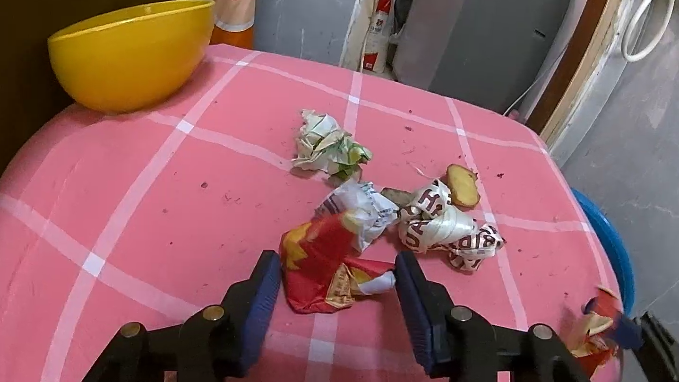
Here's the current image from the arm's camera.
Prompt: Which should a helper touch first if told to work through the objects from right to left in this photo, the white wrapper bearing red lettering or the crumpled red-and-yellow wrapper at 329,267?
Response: The white wrapper bearing red lettering.

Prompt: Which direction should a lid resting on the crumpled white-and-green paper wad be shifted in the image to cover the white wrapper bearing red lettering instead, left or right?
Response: Right.

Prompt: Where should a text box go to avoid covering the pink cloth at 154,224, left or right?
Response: Right.

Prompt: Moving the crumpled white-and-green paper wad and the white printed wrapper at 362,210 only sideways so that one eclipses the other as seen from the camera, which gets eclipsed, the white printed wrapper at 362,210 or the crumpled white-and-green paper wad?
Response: The crumpled white-and-green paper wad.

